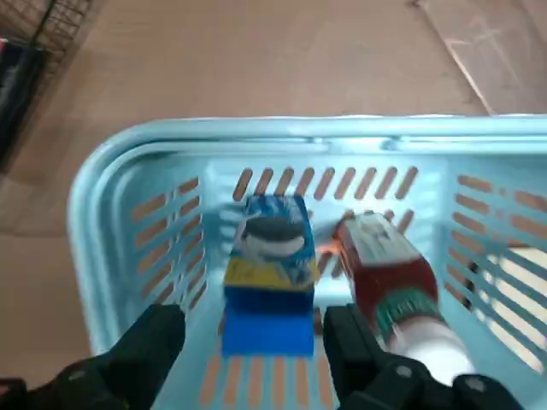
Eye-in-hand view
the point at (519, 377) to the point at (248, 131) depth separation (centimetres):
8
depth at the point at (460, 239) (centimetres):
33
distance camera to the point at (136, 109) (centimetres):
34
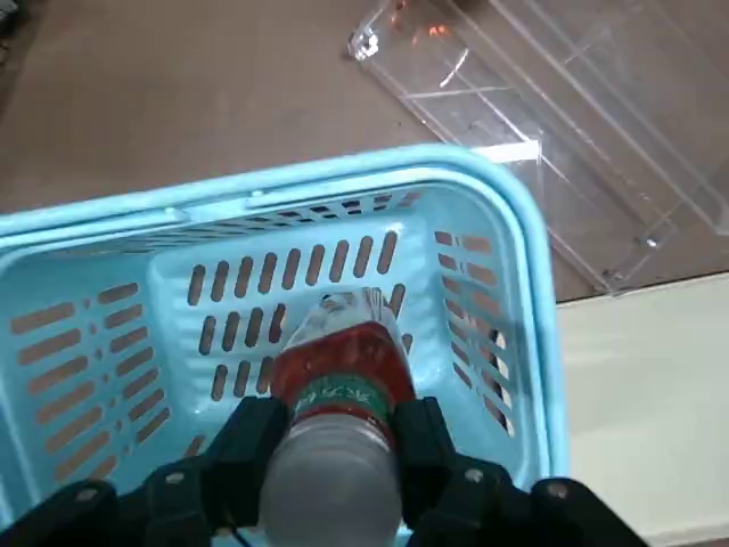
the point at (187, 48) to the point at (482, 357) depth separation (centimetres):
6
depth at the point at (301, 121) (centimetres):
38
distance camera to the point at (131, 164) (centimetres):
38
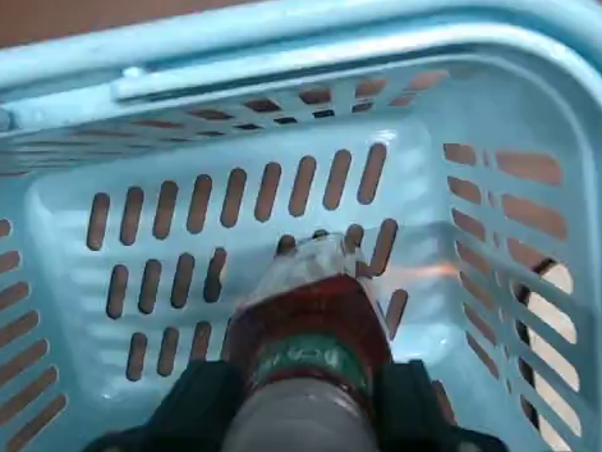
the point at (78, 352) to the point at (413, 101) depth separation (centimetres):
8
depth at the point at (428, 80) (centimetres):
19
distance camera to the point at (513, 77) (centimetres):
14
